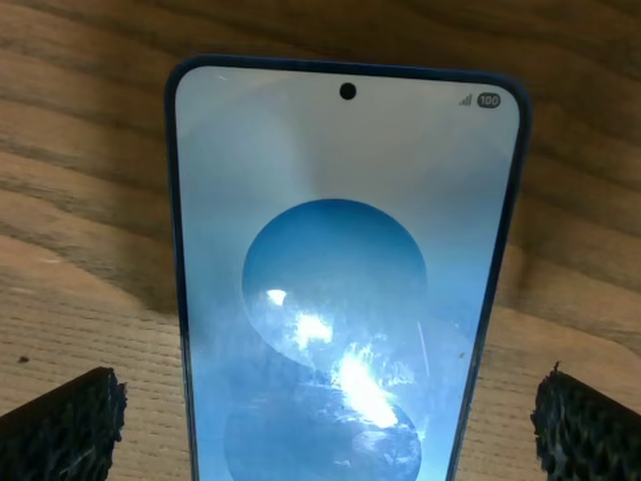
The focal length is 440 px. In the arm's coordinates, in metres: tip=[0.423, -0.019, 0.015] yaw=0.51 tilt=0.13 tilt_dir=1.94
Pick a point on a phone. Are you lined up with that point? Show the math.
Phone: at (343, 269)
Spot straight below the gripper: (328, 353)
Offset right in the picture ≈ 0.004 m
Offset up in the picture ≈ 0.023 m
Picture right, in the arm's axes = (cos(yaw), sin(yaw)) = (cos(0.51), sin(0.51)) = (0.873, 0.488)
Picture up, in the arm's axes = (-sin(yaw), cos(yaw)) = (-0.488, 0.873)
Move = offset right × picture right + offset up × picture up = 0.004 × (0.873, 0.488) + 0.023 × (-0.488, 0.873) = (-0.008, 0.022) m
Target = tip + move = (0.423, -0.019) + (-0.008, 0.022) = (0.415, 0.003) m
Length of the move = √((-0.008)² + 0.022²) = 0.023 m
Lined up (within 0.02 m)? 0.023 ≥ 0.02, so no
